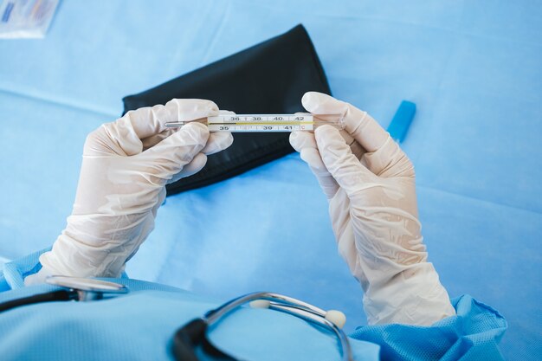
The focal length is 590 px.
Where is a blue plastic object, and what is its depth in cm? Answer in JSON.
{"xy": [402, 120], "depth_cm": 51.8}
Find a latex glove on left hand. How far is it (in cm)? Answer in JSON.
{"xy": [129, 186], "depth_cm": 41.4}
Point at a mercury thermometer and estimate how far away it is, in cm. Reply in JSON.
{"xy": [266, 123], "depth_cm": 43.6}
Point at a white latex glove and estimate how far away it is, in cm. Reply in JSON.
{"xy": [373, 215], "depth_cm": 41.2}
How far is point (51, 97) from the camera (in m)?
0.594
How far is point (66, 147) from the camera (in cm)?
56.6
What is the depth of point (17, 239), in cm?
53.3
